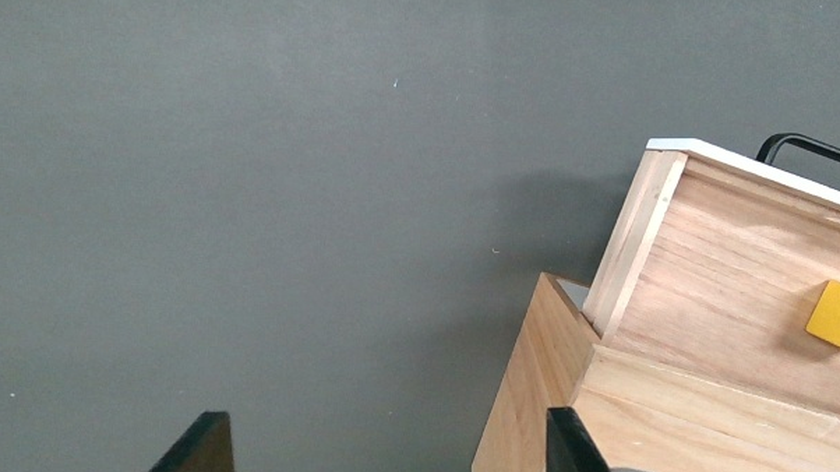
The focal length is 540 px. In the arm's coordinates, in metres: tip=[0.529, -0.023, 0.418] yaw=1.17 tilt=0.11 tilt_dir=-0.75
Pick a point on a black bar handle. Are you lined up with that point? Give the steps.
Black bar handle: at (798, 140)
Spot straight below the gripper: (430, 223)
Offset right in the image: about 0.293 m
Offset up in the image: about 0.083 m
Image right, in the arm's axes = (cos(yaw), sin(yaw)) = (cos(1.17), sin(1.17)) = (0.390, 0.921)
Image up, in the arm's axes = (-sin(yaw), cos(yaw)) = (-0.921, 0.390)
Move = offset right * image right + offset up * image up = 0.293 * (0.390, 0.921) + 0.083 * (-0.921, 0.390) = (0.038, 0.302) m
Target = tip + move = (0.529, -0.023) + (0.038, 0.302) = (0.567, 0.279) m
Length of the move = sqrt(0.038^2 + 0.302^2) = 0.304 m
Lined up (within 0.02 m)? 0.304 >= 0.02, so no
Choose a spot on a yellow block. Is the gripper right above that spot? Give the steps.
Yellow block: at (837, 321)
Spot straight below the gripper: (430, 223)
Offset right in the image: about 0.333 m
Offset up in the image: about -0.062 m
Image right, in the arm's axes = (cos(yaw), sin(yaw)) = (cos(1.17), sin(1.17)) = (0.390, 0.921)
Image up, in the arm's axes = (-sin(yaw), cos(yaw)) = (-0.921, 0.390)
Move = offset right * image right + offset up * image up = 0.333 * (0.390, 0.921) + (-0.062) * (-0.921, 0.390) = (0.187, 0.283) m
Target = tip + move = (0.529, -0.023) + (0.187, 0.283) = (0.716, 0.260) m
Length of the move = sqrt(0.187^2 + 0.283^2) = 0.339 m
Lined up (within 0.02 m)? 0.339 >= 0.02, so no
